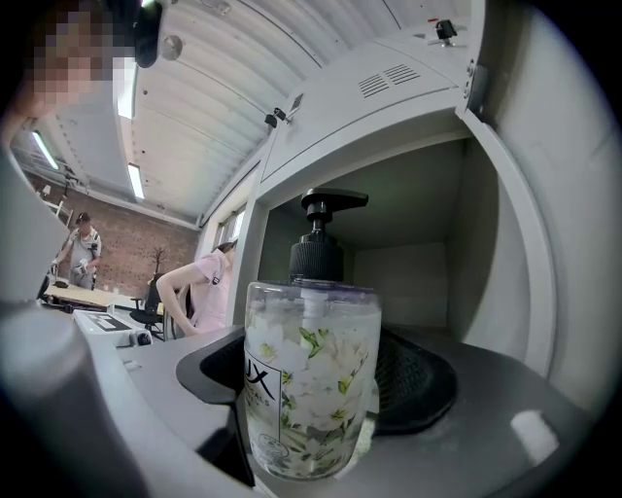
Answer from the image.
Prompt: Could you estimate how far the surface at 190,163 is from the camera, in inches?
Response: About 66 inches.

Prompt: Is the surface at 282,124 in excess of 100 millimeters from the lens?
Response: Yes

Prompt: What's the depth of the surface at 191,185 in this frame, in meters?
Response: Close to 2.19 meters.

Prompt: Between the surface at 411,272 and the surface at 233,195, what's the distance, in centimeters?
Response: roughly 253 centimeters

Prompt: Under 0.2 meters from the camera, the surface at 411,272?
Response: No

